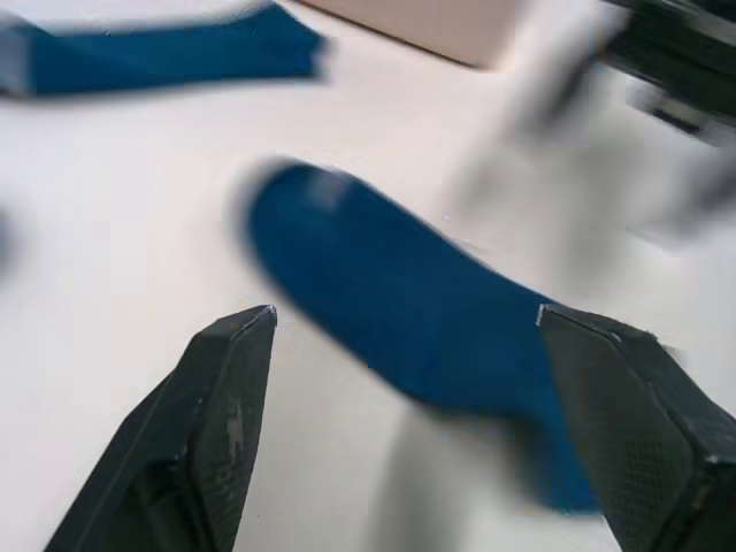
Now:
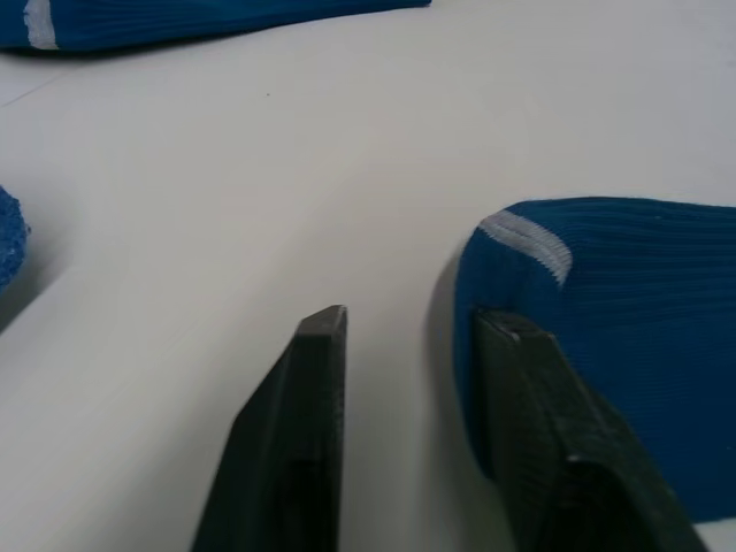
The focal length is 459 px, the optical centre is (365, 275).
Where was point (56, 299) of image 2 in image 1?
out of view
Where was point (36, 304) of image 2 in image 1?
out of view
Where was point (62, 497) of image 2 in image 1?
out of view
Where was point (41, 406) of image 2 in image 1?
out of view
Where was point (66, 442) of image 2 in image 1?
out of view
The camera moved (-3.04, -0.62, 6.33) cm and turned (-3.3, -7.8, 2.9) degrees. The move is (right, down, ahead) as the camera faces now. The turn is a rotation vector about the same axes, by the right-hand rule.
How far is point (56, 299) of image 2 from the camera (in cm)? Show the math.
Same point in image 1: out of view, so can't triangulate
Depth ≈ 11.1 cm
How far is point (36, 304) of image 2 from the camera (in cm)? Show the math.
Same point in image 1: out of view, so can't triangulate
Depth ≈ 11.0 cm
